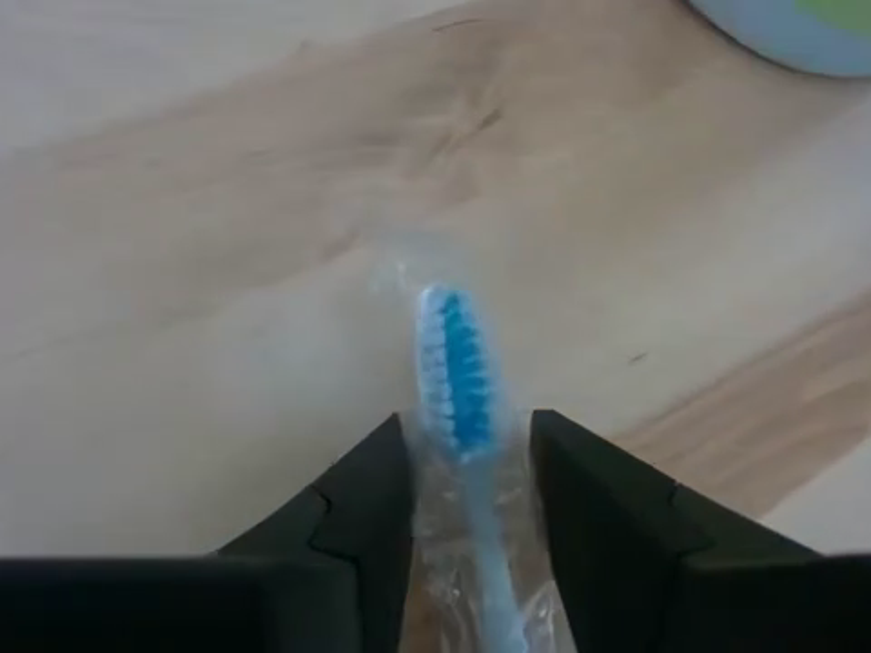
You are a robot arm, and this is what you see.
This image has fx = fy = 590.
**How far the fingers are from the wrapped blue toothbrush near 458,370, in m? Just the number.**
0.013

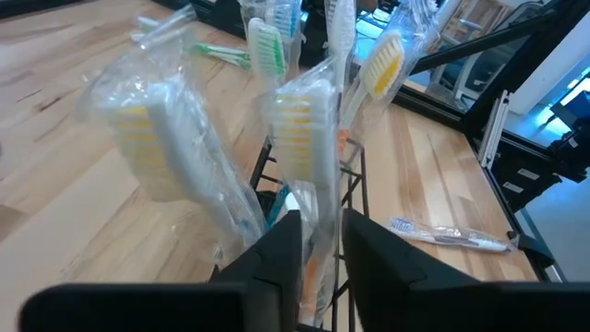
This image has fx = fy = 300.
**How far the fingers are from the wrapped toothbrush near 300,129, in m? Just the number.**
0.034

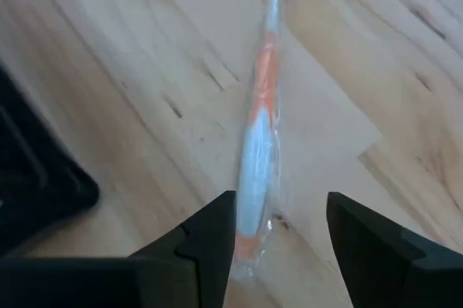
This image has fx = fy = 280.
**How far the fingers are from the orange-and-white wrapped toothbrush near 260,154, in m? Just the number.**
0.035

